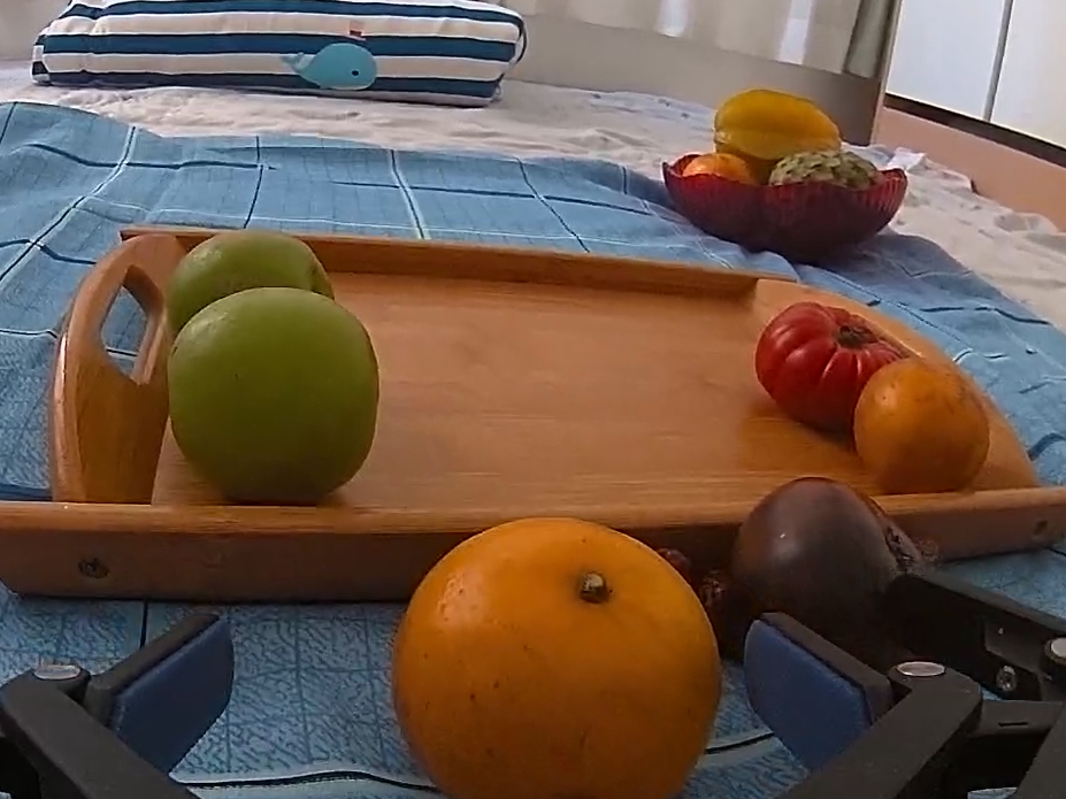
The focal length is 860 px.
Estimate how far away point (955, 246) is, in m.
0.81
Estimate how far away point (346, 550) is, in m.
0.21
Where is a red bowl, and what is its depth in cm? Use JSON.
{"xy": [785, 207], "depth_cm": 64.3}
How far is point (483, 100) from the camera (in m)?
1.19
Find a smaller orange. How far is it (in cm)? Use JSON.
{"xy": [918, 427], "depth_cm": 27.3}
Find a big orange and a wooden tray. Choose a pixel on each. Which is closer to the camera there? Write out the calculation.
Big orange: pixel (555, 676), depth ~ 14.2 cm
Wooden tray: pixel (555, 378), depth ~ 34.6 cm
Depths: 14.2 < 34.6
Closer: big orange
